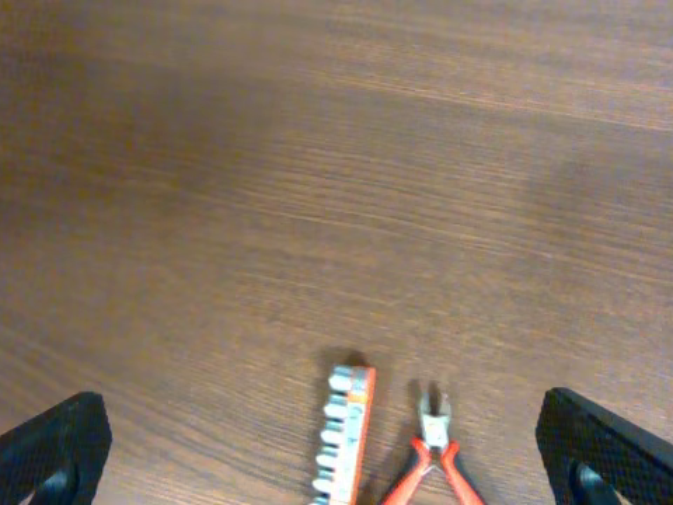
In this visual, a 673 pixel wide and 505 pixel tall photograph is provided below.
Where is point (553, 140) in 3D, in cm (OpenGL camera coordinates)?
(14.5, 7.5, -30.6)

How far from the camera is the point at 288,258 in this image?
0.30m

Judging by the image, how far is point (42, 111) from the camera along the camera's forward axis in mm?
363

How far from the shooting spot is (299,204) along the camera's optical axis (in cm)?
31.3

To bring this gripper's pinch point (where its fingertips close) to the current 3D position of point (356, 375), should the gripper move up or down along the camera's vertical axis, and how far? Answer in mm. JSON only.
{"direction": "down", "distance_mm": 35}

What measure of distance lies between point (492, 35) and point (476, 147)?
0.313ft

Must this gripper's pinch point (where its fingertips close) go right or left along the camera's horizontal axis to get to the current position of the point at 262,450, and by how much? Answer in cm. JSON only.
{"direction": "left", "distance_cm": 4.1}

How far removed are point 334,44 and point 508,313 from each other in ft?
0.78

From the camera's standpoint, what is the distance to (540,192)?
0.971ft

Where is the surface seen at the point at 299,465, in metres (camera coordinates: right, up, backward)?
(-0.022, -0.123, -0.262)

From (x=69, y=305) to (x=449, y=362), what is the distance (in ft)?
0.84

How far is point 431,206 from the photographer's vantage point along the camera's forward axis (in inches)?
11.87

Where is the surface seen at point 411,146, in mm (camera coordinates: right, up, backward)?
(52, 73, -317)

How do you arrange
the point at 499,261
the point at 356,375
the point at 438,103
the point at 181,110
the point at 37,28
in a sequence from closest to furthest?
the point at 356,375
the point at 499,261
the point at 438,103
the point at 181,110
the point at 37,28

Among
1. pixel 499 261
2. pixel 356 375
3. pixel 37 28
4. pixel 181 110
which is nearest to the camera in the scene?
pixel 356 375

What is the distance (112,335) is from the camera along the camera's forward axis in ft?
0.98

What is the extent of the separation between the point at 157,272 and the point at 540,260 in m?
0.25

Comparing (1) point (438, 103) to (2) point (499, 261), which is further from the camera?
(1) point (438, 103)

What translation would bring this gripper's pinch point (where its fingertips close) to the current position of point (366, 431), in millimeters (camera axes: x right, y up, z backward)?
(20, -70, -168)

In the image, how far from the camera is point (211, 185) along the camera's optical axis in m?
0.33

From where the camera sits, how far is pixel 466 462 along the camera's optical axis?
0.25m

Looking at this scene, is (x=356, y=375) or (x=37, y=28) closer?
(x=356, y=375)

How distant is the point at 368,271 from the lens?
0.29m

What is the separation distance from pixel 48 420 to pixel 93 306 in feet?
0.84

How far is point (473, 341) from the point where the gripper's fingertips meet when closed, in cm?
19.7

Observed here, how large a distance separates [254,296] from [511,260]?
0.16 m

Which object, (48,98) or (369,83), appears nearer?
(369,83)
